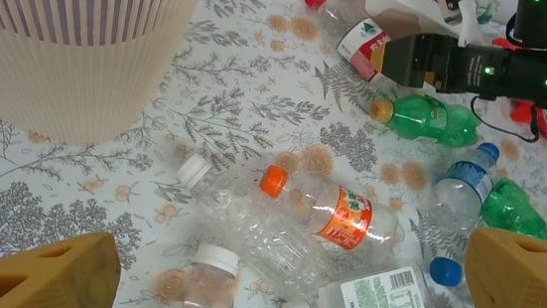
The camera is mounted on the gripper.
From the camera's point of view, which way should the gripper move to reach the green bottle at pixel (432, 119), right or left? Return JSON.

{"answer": "right"}

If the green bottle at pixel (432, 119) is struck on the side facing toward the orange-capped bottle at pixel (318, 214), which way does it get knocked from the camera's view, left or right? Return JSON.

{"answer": "right"}

